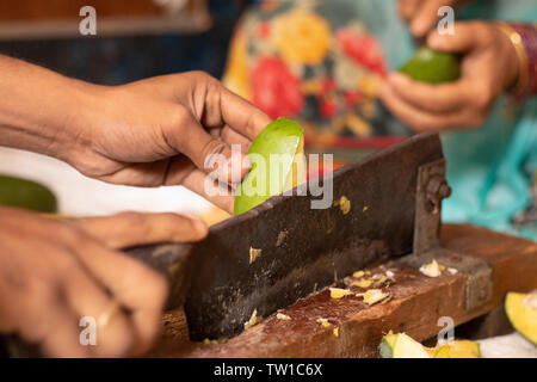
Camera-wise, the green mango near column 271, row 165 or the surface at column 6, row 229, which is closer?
The surface at column 6, row 229.

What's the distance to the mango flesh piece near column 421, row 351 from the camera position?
Around 22.1 inches.

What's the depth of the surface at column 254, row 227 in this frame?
Around 21.9 inches.

